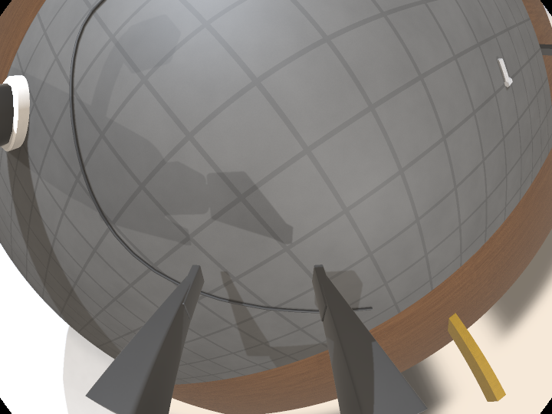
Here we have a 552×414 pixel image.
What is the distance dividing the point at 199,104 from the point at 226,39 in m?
0.048

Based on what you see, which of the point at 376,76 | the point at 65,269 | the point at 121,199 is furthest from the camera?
the point at 65,269

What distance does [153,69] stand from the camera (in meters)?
0.104

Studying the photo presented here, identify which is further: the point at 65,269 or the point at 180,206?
the point at 65,269

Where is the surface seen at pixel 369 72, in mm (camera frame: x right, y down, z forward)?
(65, -93, 114)

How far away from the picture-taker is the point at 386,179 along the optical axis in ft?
0.486

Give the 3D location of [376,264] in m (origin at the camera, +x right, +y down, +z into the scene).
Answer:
(0.099, 0.057, 0.185)

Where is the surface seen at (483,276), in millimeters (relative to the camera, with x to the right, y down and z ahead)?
(2334, 781, 1421)

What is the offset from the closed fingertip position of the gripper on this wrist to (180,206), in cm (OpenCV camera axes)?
(-6.0, -4.6, 1.4)

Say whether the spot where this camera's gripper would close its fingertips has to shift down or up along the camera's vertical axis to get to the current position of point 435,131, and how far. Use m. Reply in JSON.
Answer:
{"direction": "up", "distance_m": 0.109}

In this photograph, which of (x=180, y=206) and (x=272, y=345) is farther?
(x=272, y=345)

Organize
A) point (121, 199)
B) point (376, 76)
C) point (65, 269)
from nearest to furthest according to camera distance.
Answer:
1. point (376, 76)
2. point (121, 199)
3. point (65, 269)

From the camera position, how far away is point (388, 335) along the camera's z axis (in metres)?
1.566

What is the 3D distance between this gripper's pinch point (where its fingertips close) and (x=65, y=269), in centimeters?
28.7

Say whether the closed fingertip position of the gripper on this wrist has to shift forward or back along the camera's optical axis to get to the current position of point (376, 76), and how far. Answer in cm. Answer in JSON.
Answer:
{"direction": "back", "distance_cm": 2.0}

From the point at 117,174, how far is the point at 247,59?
0.429ft

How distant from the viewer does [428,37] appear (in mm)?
97

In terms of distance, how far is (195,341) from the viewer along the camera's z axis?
232 millimetres

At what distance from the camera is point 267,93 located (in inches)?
4.70

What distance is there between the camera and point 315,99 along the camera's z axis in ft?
0.401

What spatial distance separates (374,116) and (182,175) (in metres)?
0.143

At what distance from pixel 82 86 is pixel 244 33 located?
14.0 cm

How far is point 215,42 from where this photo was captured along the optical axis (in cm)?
10.2

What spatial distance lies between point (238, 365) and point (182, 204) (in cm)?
28.5

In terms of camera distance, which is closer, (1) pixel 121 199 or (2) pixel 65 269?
(1) pixel 121 199

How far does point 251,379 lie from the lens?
1829 millimetres

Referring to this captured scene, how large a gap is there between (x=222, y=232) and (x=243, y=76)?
11.5cm
